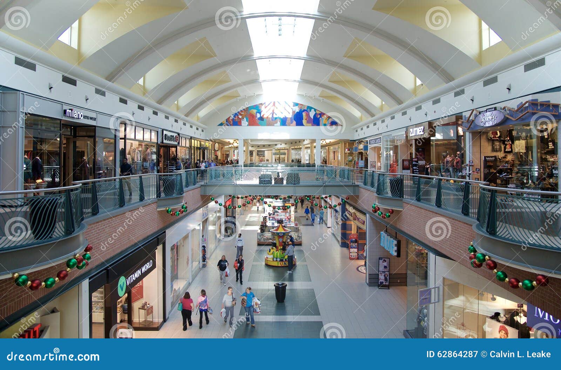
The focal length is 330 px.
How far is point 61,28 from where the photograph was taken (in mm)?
9172

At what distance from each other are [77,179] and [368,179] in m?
11.0

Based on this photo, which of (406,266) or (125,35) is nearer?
(125,35)

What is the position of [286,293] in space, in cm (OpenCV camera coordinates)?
(23, 429, 1309)

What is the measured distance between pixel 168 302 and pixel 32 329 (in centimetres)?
612

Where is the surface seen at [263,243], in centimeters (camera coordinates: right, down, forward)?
(-108, 378, 2144)

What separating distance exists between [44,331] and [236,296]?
305 inches

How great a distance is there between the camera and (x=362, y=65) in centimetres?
1755

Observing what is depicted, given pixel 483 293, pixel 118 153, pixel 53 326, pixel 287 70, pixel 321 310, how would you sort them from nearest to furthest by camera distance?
pixel 53 326, pixel 483 293, pixel 321 310, pixel 118 153, pixel 287 70

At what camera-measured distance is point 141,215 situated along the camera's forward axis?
29.0ft

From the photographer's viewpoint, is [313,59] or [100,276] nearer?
[100,276]

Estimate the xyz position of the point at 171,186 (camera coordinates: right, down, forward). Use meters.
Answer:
(-3.63, 0.04, 11.04)

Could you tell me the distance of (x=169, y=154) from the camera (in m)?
21.6

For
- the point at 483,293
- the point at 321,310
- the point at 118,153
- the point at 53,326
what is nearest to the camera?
the point at 53,326

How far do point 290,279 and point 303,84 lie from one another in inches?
649

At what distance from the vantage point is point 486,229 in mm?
4996

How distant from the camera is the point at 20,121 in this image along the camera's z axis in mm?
8031

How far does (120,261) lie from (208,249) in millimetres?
11267

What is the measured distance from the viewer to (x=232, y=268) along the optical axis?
1644cm

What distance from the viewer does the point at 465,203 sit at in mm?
6461

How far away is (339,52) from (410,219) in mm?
11017

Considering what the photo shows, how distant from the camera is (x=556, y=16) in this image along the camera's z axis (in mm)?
7289
